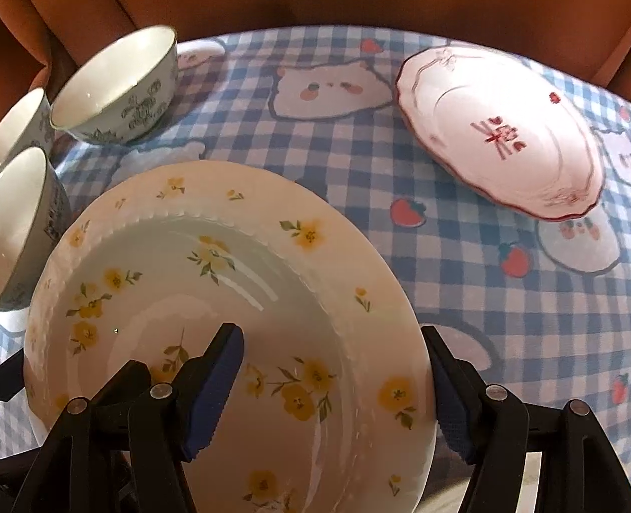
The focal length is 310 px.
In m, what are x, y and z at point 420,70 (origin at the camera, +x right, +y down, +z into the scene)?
(0.079, -0.142, 0.195)

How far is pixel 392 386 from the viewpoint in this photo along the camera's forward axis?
0.088 metres

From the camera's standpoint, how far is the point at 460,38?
24.7cm

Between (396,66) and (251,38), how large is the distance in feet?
0.523

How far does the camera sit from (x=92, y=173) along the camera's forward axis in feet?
0.729

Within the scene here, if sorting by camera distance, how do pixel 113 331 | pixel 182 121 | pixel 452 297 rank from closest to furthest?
pixel 113 331
pixel 452 297
pixel 182 121

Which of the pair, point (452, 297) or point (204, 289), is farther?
point (452, 297)

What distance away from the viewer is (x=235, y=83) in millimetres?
242

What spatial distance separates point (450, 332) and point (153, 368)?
15.7 cm

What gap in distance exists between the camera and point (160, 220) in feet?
0.391

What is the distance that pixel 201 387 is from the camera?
0.252 ft

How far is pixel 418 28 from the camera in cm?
25.1

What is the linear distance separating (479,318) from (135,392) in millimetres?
180

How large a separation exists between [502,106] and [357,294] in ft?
0.746

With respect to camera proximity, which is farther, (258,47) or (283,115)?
(258,47)

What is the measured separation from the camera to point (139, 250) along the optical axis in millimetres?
126

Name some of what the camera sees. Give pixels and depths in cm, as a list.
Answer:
- table [504, 309]: 15.8 cm

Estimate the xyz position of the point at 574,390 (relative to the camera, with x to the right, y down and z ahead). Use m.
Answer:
(0.167, 0.089, 0.133)
